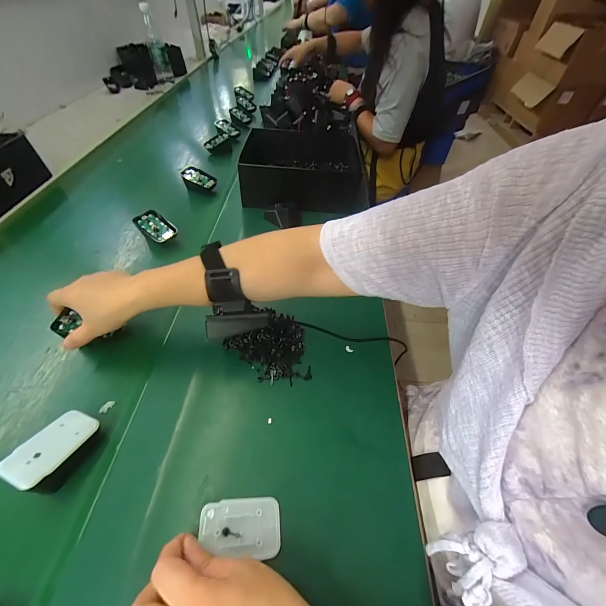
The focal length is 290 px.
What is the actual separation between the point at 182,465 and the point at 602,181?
38.2cm

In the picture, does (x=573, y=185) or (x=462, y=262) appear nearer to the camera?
(x=573, y=185)

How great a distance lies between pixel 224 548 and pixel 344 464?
12.7 cm

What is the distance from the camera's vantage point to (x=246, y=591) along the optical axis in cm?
18.8

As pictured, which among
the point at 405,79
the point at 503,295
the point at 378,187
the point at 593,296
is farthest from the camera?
the point at 378,187

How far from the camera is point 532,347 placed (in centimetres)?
17.8

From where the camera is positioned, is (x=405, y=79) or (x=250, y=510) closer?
(x=250, y=510)

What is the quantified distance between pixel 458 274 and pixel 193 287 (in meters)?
0.249

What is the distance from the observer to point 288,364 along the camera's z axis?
14.13 inches

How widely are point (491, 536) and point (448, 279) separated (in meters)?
0.174

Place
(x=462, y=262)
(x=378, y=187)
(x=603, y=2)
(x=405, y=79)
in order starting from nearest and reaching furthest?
(x=462, y=262), (x=405, y=79), (x=378, y=187), (x=603, y=2)

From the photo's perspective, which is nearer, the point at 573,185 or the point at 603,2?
the point at 573,185

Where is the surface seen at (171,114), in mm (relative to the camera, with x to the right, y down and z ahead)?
(-493, -704, 1073)

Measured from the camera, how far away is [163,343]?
414 millimetres

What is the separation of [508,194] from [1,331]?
2.923 feet

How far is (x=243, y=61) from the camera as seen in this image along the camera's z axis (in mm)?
1767

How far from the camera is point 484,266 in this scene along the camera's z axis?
0.692 feet

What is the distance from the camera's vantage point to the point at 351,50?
3.637 ft

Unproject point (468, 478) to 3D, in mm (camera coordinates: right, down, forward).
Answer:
(125, 132, 216)

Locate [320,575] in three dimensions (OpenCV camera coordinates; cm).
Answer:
(1.4, 22.3, 23.5)

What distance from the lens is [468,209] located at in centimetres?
20.6

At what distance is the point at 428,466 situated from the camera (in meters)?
0.301

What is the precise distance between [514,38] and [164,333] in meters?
2.668
